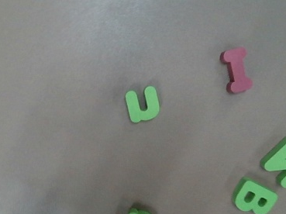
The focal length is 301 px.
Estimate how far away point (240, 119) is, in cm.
23.4
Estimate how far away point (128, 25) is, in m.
0.22
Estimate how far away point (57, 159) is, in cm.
23.7
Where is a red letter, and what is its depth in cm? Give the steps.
Position in the image: (236, 70)
Opposite edges: (232, 49), (240, 92)
Apparent size = sqrt((240 - 232)^2 + (92 - 49)^2) = 44 px
Physical size ≈ 3.2 cm
Distance = focal length * physical size / apparent size = 301 * 3.2 / 44 = 21.9 cm
